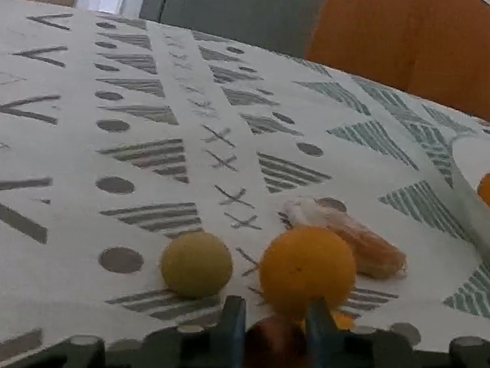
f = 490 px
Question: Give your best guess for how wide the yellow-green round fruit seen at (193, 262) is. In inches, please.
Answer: That'd be about 1.1 inches.

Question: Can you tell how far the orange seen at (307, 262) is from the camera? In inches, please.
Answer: 7.4 inches.

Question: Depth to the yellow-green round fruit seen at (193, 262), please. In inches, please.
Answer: Depth: 7.2 inches.

